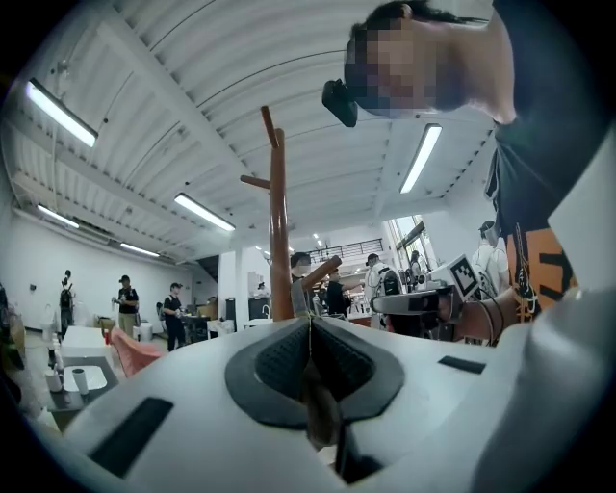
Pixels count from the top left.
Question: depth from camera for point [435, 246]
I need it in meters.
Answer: 3.748m

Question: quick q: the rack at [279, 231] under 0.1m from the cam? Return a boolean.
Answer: false

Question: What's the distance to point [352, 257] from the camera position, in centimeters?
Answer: 491.4cm

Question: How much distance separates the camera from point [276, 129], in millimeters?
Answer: 335mm

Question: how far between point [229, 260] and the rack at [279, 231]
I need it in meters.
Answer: 4.503m

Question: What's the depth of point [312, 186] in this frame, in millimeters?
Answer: 2301mm

